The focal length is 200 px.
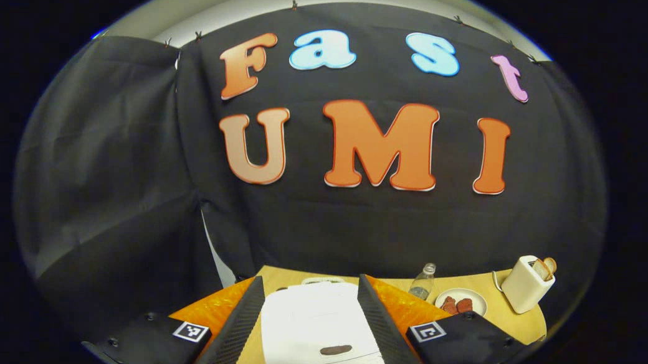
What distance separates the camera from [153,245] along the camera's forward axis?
20.29 inches

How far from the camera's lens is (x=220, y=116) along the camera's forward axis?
70.2 cm

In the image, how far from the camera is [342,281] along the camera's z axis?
0.622m

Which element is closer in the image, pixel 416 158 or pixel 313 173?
pixel 416 158

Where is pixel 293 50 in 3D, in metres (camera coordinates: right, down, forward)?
(-0.095, -0.549, 0.568)

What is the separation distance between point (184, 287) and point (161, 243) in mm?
285

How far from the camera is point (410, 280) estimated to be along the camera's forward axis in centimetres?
60.2

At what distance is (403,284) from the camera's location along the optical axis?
0.590 meters

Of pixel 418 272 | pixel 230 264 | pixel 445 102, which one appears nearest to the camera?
pixel 445 102

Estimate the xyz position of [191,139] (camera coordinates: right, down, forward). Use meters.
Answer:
(-0.592, -0.236, 0.740)

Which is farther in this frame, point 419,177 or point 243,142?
point 243,142

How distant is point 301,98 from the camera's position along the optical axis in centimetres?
60.1

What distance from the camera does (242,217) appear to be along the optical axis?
864 millimetres

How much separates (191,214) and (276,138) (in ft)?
1.829

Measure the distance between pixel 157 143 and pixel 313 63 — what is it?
709mm

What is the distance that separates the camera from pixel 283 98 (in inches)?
24.19

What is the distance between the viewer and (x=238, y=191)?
79.3 centimetres

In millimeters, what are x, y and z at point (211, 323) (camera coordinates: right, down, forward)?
(-56, 80, 63)

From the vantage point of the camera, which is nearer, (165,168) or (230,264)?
(165,168)

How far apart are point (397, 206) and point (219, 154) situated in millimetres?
739

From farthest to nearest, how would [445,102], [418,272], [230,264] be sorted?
[230,264] > [418,272] > [445,102]

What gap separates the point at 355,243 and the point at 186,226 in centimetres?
72.6

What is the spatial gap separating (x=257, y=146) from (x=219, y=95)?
335mm
